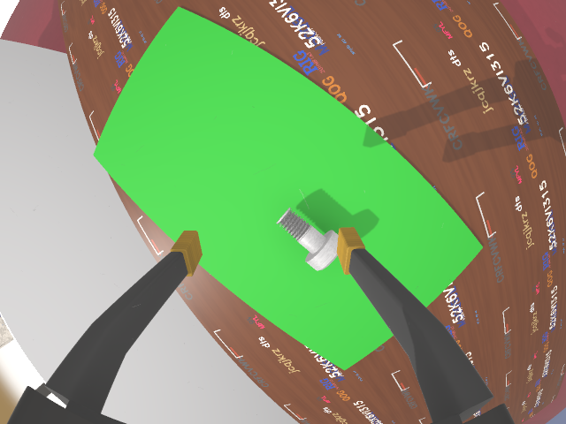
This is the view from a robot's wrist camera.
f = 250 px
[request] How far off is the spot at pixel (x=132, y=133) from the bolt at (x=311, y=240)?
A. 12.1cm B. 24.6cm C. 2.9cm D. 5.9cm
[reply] B. 24.6cm
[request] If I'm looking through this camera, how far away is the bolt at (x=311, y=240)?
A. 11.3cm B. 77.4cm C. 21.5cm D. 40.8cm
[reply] C. 21.5cm
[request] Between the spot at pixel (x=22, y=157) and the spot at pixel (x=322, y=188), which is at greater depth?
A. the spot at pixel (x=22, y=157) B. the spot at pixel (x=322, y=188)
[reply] A. the spot at pixel (x=22, y=157)
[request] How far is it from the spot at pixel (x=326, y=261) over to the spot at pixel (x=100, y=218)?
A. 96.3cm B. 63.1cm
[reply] B. 63.1cm
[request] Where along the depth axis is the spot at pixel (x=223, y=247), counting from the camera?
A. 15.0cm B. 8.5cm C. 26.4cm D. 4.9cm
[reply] C. 26.4cm
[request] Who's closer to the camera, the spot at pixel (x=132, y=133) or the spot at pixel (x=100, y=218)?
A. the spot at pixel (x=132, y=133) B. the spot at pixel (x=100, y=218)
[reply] A. the spot at pixel (x=132, y=133)
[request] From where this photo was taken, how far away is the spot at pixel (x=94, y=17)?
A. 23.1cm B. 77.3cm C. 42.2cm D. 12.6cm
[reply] A. 23.1cm
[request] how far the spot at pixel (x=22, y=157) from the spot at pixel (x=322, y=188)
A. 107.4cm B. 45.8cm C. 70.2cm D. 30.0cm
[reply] C. 70.2cm
